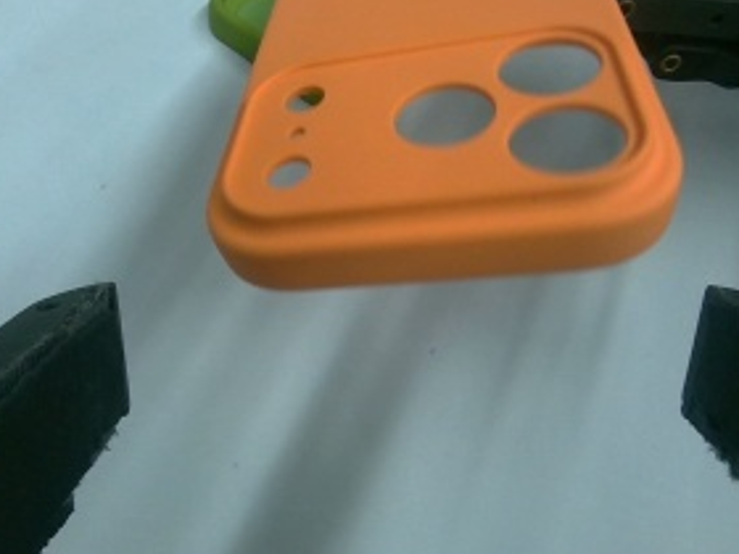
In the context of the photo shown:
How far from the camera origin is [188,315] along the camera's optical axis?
0.591 feet

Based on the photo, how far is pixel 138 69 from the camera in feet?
0.711

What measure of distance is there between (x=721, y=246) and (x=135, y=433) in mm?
239

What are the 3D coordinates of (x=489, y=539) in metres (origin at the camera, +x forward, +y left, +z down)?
(0.172, -0.035, 0.078)

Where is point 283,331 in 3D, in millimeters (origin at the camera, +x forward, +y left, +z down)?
(185, 28, 17)

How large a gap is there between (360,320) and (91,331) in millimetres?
122

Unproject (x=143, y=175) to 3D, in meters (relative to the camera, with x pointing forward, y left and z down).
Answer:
(0.198, 0.079, -0.036)

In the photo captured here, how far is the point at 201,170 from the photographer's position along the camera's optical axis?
20.4 centimetres

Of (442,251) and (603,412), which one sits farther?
(603,412)

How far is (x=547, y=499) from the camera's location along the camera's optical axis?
0.594ft

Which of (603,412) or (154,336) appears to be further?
(603,412)

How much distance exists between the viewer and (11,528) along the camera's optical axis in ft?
0.201

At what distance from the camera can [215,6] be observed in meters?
0.223

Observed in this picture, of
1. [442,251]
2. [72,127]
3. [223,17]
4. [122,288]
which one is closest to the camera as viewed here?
[442,251]

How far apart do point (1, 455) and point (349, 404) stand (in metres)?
0.126

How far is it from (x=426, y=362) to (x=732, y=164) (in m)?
0.189

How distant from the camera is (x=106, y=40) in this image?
21.9 centimetres

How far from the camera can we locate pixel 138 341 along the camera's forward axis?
17.3 centimetres

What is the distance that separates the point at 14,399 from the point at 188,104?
0.576ft

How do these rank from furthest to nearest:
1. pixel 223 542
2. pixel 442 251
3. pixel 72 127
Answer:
pixel 72 127
pixel 223 542
pixel 442 251

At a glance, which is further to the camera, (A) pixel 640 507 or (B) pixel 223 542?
(A) pixel 640 507

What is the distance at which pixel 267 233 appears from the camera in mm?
104

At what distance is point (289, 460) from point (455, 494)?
0.169ft
